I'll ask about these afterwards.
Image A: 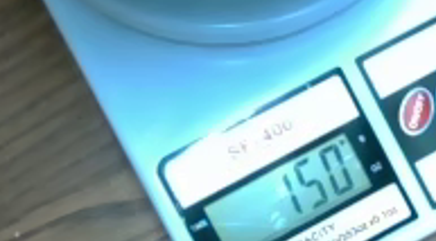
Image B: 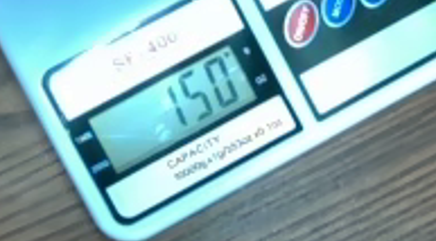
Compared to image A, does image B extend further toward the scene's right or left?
Right
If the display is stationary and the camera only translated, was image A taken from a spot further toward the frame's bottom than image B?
No
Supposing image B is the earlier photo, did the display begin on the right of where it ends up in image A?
No
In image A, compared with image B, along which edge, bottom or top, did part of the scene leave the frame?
Bottom
